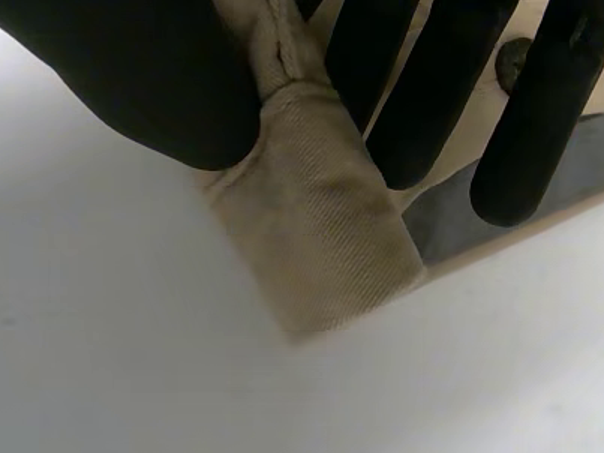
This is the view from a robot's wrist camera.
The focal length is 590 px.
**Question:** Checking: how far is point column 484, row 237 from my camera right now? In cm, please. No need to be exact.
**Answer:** The depth is 19 centimetres.

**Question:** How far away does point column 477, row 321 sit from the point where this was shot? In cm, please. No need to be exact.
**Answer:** Around 18 centimetres.

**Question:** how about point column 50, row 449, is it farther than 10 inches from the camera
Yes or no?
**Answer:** No

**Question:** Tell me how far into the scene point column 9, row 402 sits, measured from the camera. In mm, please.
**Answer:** Somewhere near 162 millimetres.

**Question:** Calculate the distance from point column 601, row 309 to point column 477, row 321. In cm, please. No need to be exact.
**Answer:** Approximately 5 centimetres.

